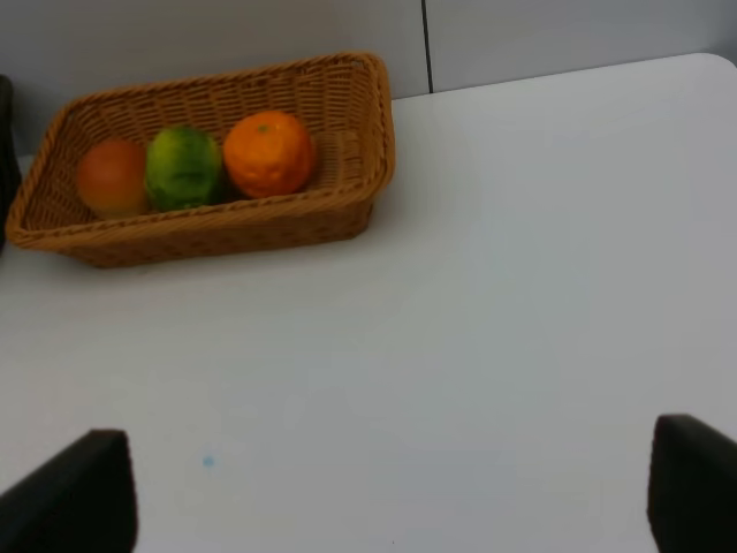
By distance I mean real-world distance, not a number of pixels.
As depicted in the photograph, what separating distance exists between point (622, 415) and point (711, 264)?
5.49 inches

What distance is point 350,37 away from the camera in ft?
2.026

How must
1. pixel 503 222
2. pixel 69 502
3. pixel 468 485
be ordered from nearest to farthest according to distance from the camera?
pixel 69 502 → pixel 468 485 → pixel 503 222

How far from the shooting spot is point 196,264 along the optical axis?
55.5cm

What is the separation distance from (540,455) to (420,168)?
0.283m

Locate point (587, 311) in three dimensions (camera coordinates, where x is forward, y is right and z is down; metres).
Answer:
(0.462, 0.147, 0.020)

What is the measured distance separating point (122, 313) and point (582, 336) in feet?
1.097

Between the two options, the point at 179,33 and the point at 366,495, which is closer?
the point at 366,495

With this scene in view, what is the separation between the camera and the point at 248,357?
0.481 m

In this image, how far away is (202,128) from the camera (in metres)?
0.630

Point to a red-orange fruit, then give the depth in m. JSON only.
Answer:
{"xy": [111, 175], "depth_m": 0.542}

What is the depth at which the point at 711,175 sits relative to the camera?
533 mm

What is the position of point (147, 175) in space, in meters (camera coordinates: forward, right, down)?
(0.527, -0.165, -0.080)

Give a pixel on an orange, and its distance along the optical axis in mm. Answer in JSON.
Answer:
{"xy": [267, 153], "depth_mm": 536}

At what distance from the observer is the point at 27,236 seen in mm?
495

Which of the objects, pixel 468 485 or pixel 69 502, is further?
pixel 468 485

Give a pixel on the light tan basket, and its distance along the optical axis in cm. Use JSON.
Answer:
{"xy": [232, 225], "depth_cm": 49.1}

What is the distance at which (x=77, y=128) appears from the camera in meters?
0.609

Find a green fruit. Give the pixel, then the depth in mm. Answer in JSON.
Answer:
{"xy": [182, 167], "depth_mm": 520}

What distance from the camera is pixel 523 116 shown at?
62.2 cm

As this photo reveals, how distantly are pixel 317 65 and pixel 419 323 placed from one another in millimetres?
264
